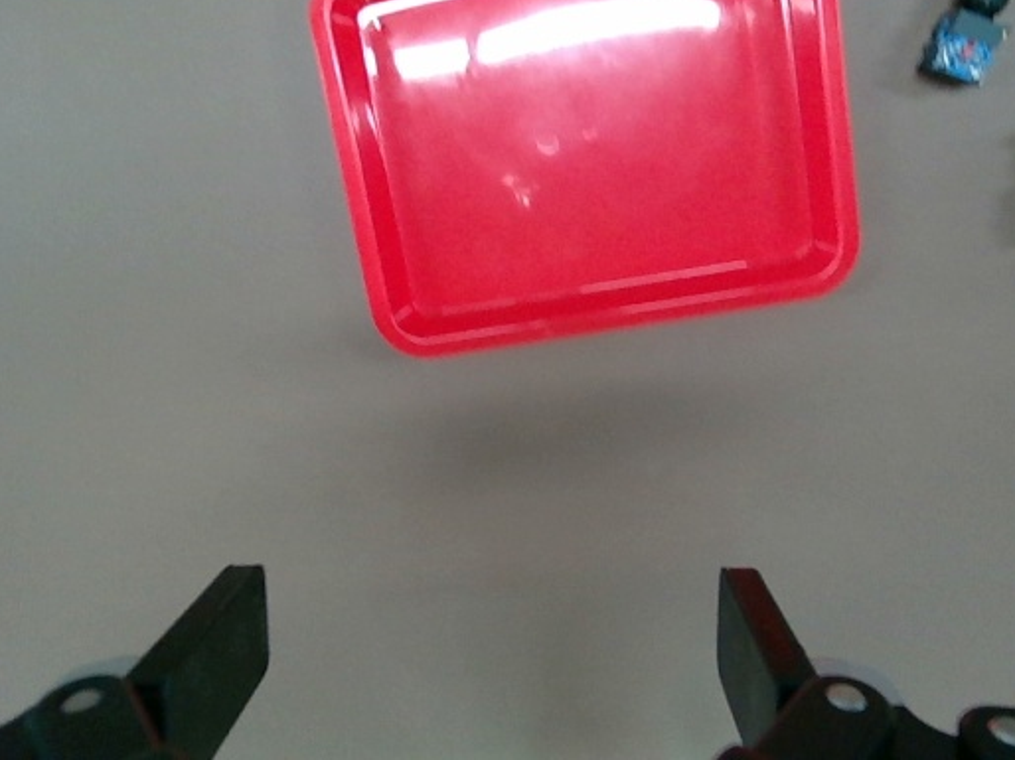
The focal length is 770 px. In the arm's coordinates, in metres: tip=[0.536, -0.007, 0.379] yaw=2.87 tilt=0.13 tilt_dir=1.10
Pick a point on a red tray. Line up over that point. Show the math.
Red tray: at (591, 109)
Spot straight below the gripper: (542, 265)
Offset right in the picture: about 0.035 m
Offset up in the picture: about 0.106 m
Picture right, in the arm's axes = (cos(yaw), sin(yaw)) = (cos(2.87), sin(2.87)) = (-0.963, 0.268)
Picture up, in the arm's axes = (-sin(yaw), cos(yaw)) = (-0.268, -0.963)
Move = offset right * picture right + offset up * picture up = 0.035 * (-0.963, 0.268) + 0.106 * (-0.268, -0.963) = (-0.062, -0.093) m
Target = tip + move = (0.536, -0.007) + (-0.062, -0.093) = (0.474, -0.100) m
Length of the move = sqrt((-0.062)^2 + (-0.093)^2) = 0.112 m
Lined up already (within 0.02 m)? 0.112 >= 0.02, so no
